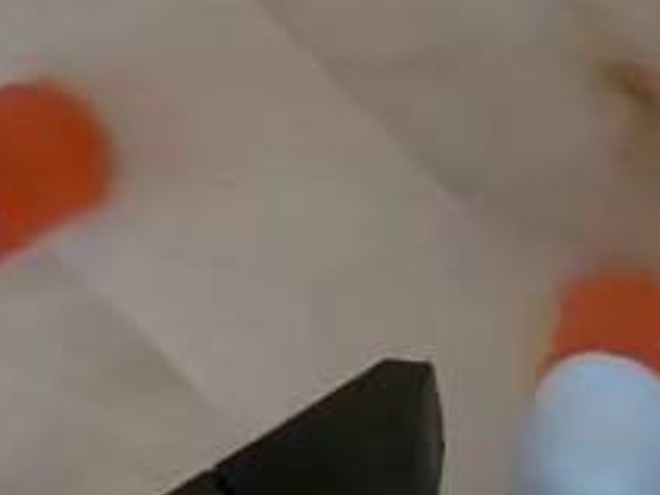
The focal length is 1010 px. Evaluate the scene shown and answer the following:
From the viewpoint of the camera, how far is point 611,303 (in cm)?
11.5

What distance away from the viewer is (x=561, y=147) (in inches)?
4.63

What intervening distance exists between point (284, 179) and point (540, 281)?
0.034m

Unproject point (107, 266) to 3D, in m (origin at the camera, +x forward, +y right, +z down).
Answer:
(0.145, -0.028, 0.002)

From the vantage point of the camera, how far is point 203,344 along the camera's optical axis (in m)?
0.144

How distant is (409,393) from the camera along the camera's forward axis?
0.299 ft

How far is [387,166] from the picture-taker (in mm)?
126

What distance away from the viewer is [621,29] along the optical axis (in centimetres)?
11.1

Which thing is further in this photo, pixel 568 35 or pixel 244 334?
pixel 244 334

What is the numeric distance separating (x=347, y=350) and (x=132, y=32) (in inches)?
1.88

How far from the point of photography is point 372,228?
0.130 metres

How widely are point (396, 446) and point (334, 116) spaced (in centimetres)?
5.2

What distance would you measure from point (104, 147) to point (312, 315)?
0.034 m

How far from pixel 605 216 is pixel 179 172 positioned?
0.178 feet

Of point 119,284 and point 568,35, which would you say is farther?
point 119,284

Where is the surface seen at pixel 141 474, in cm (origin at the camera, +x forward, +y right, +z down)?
(15.5, -2.5, 3.2)

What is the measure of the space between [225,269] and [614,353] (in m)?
0.056

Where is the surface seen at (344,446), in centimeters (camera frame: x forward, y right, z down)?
(8.0, 0.1, 1.5)

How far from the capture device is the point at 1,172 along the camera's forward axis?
12.3cm

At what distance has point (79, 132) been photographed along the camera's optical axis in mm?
135
